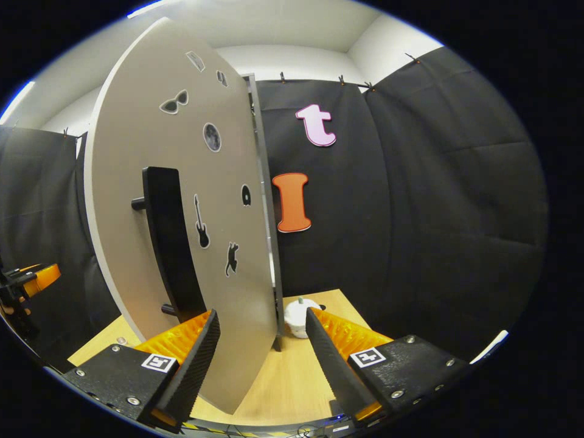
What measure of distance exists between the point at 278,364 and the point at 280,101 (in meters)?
1.42

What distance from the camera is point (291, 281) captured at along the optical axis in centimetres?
105.1

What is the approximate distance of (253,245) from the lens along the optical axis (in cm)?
38.6

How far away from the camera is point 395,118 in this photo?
88.5cm

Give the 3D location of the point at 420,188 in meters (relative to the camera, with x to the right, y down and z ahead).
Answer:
(0.672, -0.178, 0.845)

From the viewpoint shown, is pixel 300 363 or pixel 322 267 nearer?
pixel 300 363

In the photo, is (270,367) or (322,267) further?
(322,267)

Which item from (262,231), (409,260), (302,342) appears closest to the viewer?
(262,231)

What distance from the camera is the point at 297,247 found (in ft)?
3.39

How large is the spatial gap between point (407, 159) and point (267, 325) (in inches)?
42.09

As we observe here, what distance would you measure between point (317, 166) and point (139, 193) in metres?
0.97

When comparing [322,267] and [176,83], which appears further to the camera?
[322,267]

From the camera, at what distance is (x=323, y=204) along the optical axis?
1.03 m

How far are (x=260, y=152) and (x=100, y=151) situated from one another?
381mm

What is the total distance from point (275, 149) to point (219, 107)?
729 millimetres

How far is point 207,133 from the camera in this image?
0.23m

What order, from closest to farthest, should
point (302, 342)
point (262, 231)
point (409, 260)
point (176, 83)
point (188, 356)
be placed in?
point (188, 356) < point (176, 83) < point (262, 231) < point (302, 342) < point (409, 260)

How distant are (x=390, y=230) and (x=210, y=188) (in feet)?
3.55

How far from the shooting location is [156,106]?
132 millimetres

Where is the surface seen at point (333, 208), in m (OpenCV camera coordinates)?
(0.222, -0.064, 1.032)

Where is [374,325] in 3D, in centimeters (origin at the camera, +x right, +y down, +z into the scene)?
(61.8, 81.7, 109.8)

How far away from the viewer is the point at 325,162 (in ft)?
3.31

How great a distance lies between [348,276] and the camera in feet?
3.50
